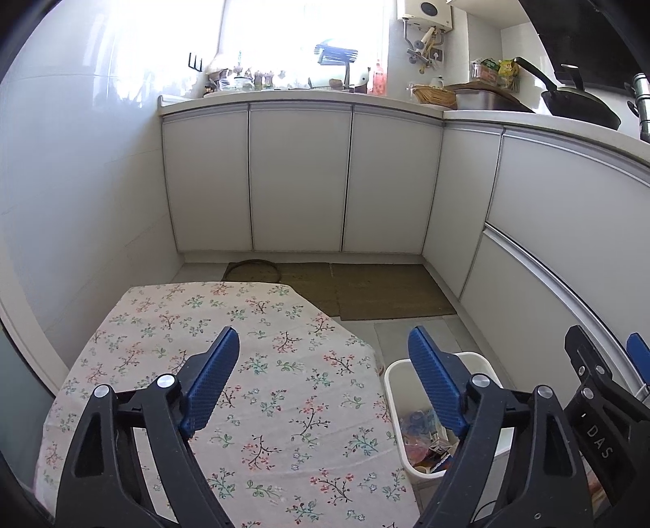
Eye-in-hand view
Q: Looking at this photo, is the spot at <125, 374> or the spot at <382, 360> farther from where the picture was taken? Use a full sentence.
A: As for the spot at <125, 374> and the spot at <382, 360>, the farther away is the spot at <382, 360>.
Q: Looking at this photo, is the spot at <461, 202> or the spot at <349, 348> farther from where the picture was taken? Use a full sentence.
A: As for the spot at <461, 202> and the spot at <349, 348>, the farther away is the spot at <461, 202>.
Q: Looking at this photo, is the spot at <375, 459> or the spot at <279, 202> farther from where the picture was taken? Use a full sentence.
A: As for the spot at <375, 459> and the spot at <279, 202>, the farther away is the spot at <279, 202>.
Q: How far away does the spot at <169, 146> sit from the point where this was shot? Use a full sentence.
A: The camera sees the spot at <169, 146> at a depth of 82.8 centimetres.
